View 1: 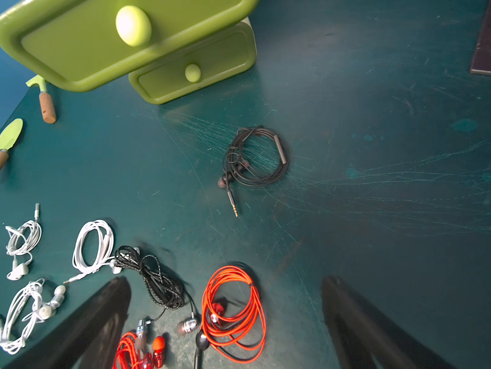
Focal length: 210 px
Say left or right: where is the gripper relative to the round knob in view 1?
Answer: right
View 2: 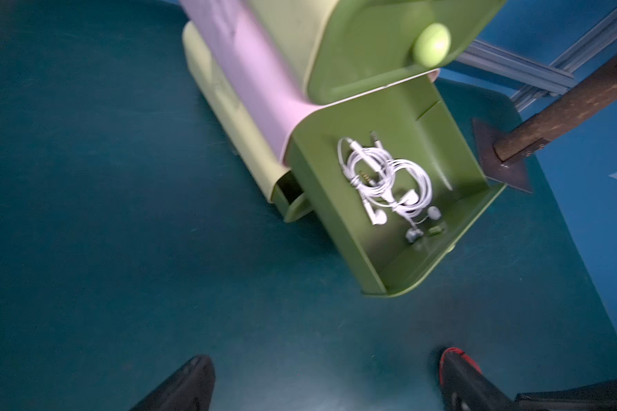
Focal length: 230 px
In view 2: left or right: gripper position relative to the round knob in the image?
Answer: left
